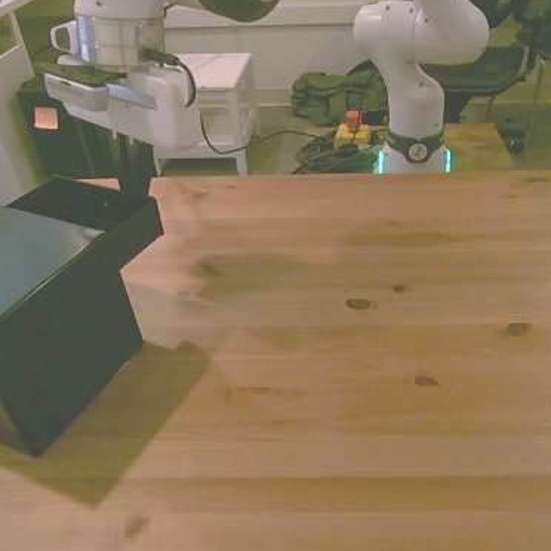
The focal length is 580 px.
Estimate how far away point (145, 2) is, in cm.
56.8
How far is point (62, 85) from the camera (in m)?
0.660
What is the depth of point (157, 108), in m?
0.581
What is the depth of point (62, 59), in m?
0.636
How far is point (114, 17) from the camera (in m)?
0.565
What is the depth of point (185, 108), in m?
0.578
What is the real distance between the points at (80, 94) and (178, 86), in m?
0.155
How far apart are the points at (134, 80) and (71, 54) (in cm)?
9.3
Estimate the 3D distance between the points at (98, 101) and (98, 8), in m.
0.114
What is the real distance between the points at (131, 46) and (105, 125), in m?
0.118
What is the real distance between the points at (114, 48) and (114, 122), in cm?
9.0
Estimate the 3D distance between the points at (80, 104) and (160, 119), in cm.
13.7
